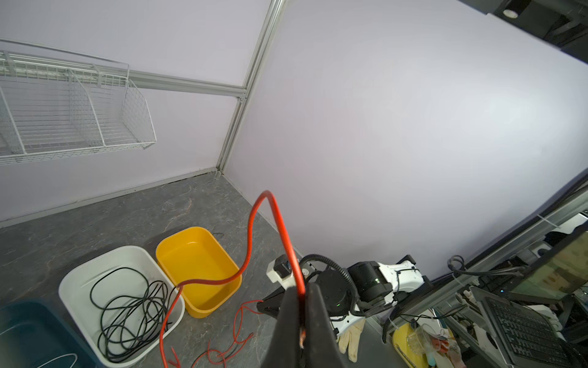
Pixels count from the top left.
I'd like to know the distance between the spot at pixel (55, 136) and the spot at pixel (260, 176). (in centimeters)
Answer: 64.8 cm
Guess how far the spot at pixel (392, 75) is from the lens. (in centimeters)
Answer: 65.0 cm
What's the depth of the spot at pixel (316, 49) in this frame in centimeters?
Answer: 74.3 cm
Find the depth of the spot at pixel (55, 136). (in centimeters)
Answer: 51.4 cm
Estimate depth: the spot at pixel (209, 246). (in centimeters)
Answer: 69.6 cm
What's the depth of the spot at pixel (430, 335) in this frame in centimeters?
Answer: 84.6 cm
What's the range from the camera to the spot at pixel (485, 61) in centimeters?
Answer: 54.3 cm
